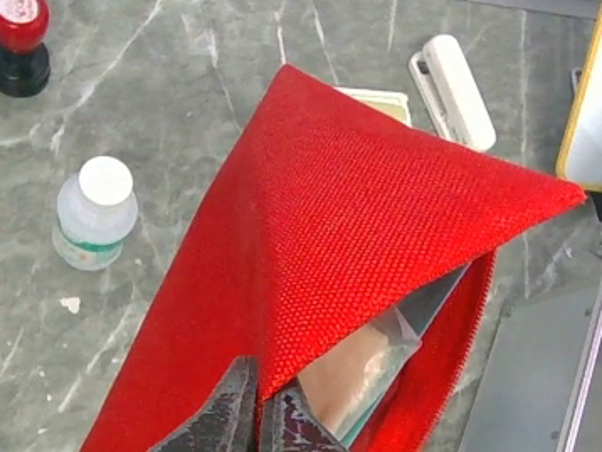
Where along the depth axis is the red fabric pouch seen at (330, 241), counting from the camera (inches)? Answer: around 5.6 inches
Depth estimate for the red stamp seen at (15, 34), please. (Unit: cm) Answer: around 40.1 centimetres
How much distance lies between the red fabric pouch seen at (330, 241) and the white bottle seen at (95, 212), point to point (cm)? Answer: around 25.3 centimetres
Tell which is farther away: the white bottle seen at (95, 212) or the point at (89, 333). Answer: the point at (89, 333)
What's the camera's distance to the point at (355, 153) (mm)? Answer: around 164 millimetres
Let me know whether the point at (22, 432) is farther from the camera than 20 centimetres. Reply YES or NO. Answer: YES
